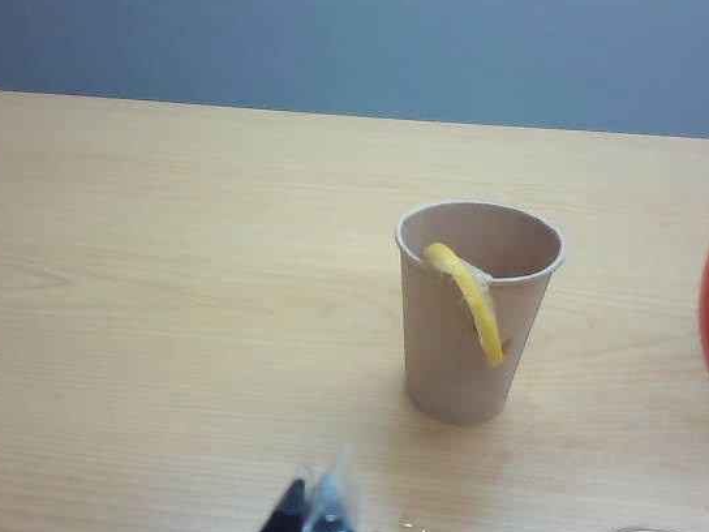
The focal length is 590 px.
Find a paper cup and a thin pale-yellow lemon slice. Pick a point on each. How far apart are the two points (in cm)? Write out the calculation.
Paper cup: pixel (454, 386), depth ≈ 28.1 cm
Thin pale-yellow lemon slice: pixel (468, 278), depth ≈ 22.0 cm
Offset in the image plane ≈ 5.3 cm
Depth offset = 28.1 - 22.0 = 6.1 cm
Total distance = √(offset in the image plane² + depth offset²) = √(5.3² + 6.1²) = 8.1 cm
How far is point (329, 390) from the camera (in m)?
0.313
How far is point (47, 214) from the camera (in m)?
0.464
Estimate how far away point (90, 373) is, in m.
0.316
